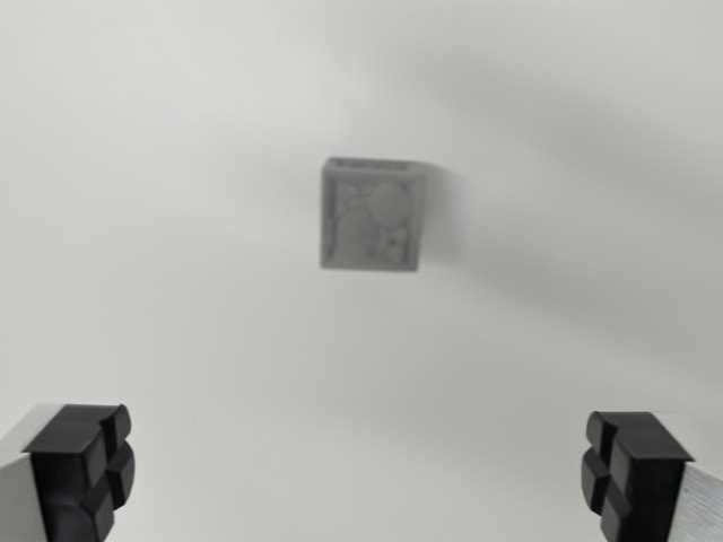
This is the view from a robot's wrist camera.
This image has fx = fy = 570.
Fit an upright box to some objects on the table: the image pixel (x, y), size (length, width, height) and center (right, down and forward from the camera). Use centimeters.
- gray plastic block: [372, 210], [5.6, 5.2, 5.0], [0.6, -3.5, 32.5] cm

